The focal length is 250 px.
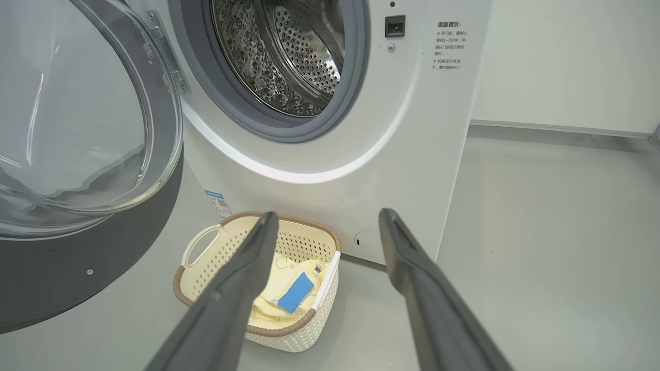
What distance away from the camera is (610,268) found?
1.597ft

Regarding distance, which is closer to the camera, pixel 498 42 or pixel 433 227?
pixel 433 227

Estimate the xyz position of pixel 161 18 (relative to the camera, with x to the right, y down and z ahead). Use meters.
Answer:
(-0.265, -0.263, 0.398)

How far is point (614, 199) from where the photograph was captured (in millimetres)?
618

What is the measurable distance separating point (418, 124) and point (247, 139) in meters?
0.323

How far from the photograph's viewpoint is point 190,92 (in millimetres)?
476

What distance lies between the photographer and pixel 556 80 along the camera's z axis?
0.719m

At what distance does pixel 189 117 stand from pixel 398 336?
0.562 meters

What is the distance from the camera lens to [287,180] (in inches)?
19.44

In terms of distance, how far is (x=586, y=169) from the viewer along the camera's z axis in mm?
719

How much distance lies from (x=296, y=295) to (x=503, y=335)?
357 millimetres

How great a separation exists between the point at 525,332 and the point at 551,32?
74.4cm

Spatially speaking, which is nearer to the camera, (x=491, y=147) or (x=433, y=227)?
(x=433, y=227)

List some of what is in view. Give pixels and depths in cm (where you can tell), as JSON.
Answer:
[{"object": "white wall", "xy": [567, 62], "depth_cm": 68.4}, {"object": "blue sticker", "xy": [215, 202], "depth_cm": 67.7}, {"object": "open drum", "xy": [289, 57]}]

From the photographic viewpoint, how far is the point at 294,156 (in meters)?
0.472

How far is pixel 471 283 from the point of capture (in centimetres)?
50.5

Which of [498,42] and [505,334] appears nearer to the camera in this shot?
[505,334]

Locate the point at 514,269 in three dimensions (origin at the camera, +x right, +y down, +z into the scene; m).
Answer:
(0.378, 0.176, 0.517)
